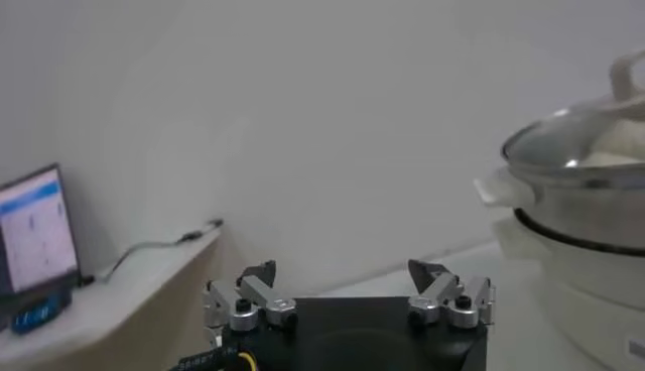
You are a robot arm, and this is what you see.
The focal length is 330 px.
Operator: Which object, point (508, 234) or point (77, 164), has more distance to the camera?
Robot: Farther: point (77, 164)
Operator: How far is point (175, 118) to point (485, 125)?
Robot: Close to 0.58 m.
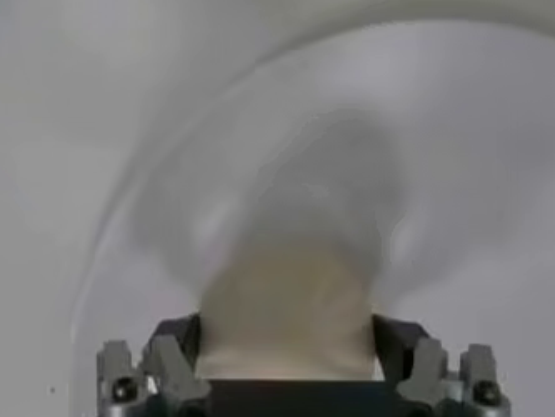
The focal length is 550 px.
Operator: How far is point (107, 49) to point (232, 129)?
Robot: Close to 0.08 m.
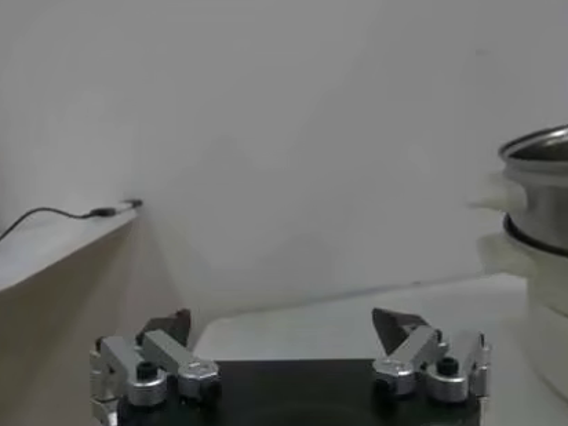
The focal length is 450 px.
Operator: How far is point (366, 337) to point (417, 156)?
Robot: Close to 0.27 m.
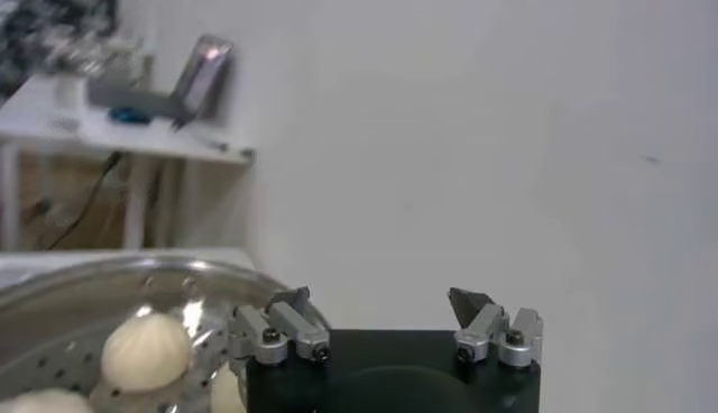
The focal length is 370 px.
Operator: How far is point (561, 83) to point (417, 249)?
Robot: Close to 0.24 m.
